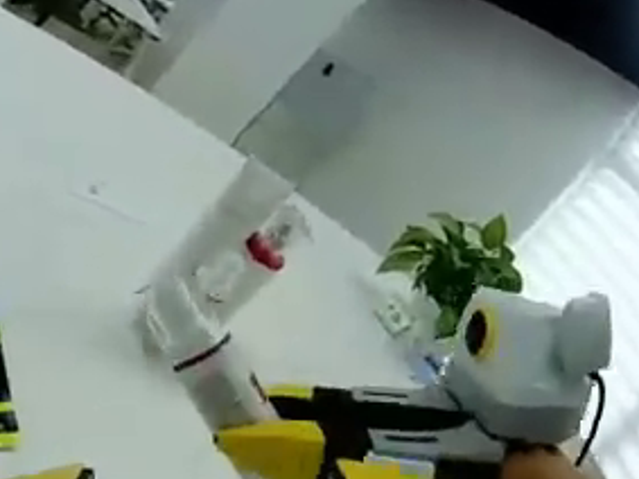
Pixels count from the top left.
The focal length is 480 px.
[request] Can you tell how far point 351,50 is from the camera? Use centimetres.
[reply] 359 cm
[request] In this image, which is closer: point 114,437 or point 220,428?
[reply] point 220,428
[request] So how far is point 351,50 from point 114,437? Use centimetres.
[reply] 371 cm
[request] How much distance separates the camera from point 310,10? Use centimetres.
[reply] 270 cm
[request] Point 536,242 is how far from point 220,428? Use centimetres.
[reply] 253 cm
